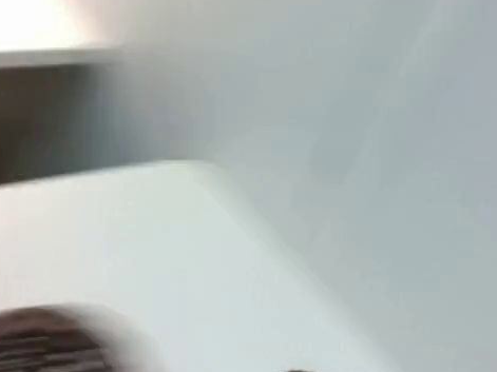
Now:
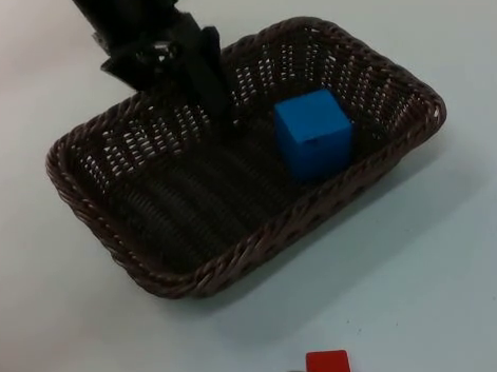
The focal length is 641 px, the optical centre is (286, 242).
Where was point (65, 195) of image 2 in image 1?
out of view
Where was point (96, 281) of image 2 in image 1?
out of view
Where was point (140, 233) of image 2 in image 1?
out of view
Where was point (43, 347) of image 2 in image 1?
out of view
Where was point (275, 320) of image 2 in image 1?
out of view
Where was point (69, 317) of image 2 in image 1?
out of view
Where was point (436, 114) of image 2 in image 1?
out of view
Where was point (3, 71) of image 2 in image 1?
out of view
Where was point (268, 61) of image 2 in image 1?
out of view
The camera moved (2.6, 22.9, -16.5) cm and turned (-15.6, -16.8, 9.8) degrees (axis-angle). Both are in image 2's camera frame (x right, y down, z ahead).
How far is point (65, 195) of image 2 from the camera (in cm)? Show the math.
Same point in image 1: out of view, so can't triangulate
Estimated depth ≈ 48.2 cm
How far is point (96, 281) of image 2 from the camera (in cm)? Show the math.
Same point in image 1: out of view, so can't triangulate
Estimated depth ≈ 51.3 cm
